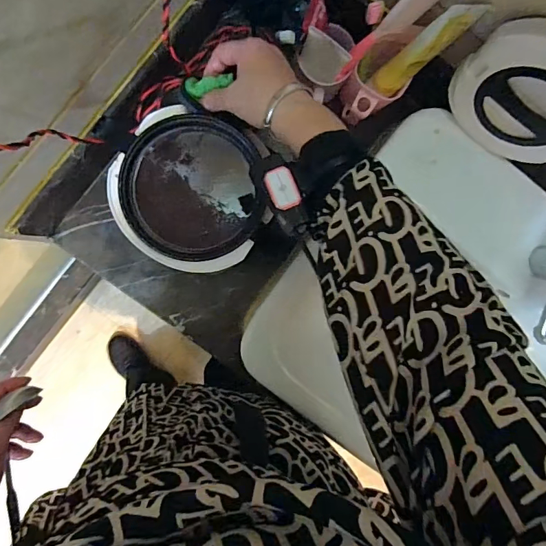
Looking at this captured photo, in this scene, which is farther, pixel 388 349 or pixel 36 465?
pixel 36 465

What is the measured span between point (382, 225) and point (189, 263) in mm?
227

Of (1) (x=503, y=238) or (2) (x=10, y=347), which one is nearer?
(1) (x=503, y=238)

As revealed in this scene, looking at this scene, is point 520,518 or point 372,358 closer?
point 520,518

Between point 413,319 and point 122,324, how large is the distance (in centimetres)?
113.5

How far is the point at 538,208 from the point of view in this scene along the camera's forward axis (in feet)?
1.87

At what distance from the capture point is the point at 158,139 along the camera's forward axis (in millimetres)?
454

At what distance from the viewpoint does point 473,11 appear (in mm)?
461

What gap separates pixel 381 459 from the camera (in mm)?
268

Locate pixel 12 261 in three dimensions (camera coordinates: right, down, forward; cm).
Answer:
(-80.6, -3.9, 134.1)

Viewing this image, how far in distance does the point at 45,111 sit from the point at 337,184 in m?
0.30

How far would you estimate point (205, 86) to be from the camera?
0.43 meters

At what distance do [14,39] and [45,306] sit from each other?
3.133ft

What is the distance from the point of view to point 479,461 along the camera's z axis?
21.7 centimetres

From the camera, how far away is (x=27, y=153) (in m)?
0.44

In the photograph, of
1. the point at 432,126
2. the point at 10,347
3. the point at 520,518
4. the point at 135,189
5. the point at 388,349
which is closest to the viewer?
the point at 520,518

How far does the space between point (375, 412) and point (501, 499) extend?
86mm

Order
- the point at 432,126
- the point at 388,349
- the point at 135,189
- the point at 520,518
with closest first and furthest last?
the point at 520,518
the point at 388,349
the point at 135,189
the point at 432,126

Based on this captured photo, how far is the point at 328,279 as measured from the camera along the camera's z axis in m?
0.33

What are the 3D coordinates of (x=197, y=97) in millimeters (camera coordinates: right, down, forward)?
(-79, -185, 443)

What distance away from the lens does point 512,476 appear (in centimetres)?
20.2

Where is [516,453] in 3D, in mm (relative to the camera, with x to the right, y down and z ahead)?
(115, 85, 209)

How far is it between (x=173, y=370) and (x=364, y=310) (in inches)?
42.50
